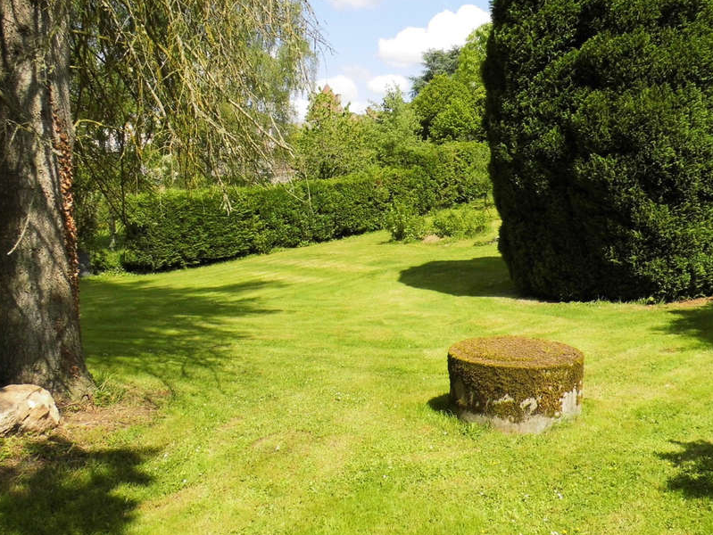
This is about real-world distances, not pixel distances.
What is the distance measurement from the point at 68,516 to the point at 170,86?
12.4 feet

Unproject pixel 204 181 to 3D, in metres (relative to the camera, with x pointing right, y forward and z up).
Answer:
(-1.54, 6.31, 0.88)

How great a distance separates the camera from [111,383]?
6077mm

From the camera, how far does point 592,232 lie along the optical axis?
8250mm

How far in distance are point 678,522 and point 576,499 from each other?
1.88 feet

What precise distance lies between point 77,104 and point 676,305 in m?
7.90

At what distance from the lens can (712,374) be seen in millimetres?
5513

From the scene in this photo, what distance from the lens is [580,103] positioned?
797 centimetres

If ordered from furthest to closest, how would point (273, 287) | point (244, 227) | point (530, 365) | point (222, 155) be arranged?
point (244, 227) > point (273, 287) > point (222, 155) > point (530, 365)

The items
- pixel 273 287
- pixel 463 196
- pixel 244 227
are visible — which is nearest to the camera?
pixel 273 287

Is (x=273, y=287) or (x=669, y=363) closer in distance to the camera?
(x=669, y=363)

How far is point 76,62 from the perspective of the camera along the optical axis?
7.07m

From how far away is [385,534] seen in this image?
11.8ft

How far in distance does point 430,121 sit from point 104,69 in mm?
28312

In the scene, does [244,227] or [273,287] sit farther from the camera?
[244,227]

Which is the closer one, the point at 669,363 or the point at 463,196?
the point at 669,363

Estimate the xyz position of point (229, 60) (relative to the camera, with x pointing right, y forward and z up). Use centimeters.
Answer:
(-112, 543, 183)

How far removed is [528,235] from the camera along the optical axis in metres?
9.08

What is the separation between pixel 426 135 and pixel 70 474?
32.7 m

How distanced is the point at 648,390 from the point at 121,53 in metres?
6.16

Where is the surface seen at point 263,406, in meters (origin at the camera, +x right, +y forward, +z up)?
(-0.84, 5.75, -1.26)

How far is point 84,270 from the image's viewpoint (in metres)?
19.0

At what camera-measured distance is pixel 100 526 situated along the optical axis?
386 centimetres
